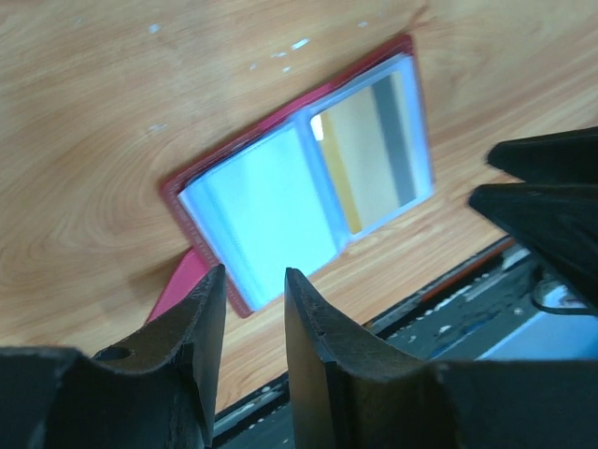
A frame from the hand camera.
* **longest side of the card holder:** 15 centimetres
* **depth to the red cover located at (398, 46):** 22 centimetres
* **lens-to-card holder distance:** 22 centimetres
